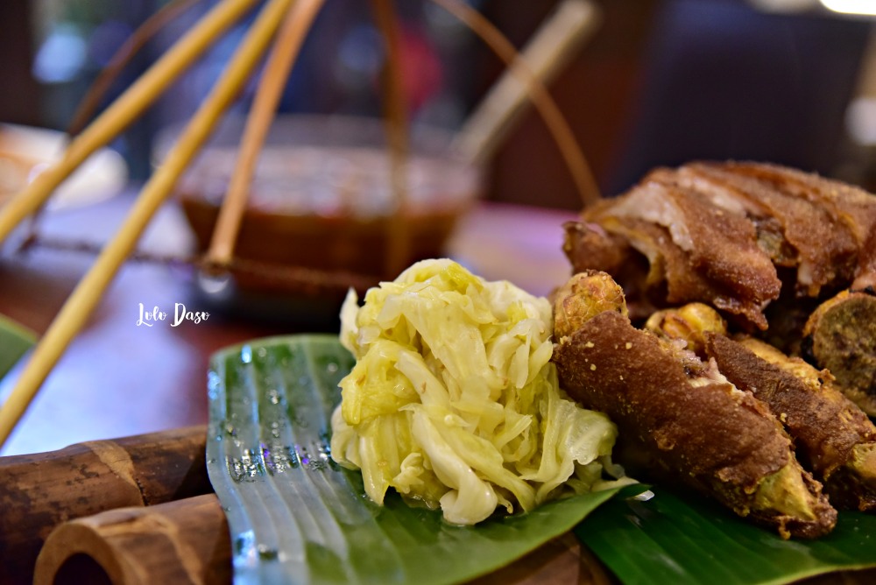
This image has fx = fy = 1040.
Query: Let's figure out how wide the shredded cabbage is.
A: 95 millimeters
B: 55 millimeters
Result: A
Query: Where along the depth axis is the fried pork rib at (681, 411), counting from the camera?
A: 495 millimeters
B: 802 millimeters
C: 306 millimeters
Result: C
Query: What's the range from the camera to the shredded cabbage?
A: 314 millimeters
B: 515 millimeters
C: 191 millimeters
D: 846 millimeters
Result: A
